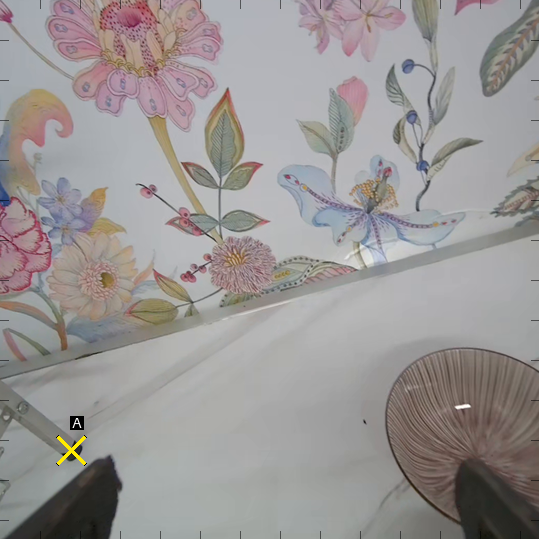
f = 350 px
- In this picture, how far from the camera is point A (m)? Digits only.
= 0.357
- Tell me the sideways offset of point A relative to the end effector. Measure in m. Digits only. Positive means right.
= -0.212
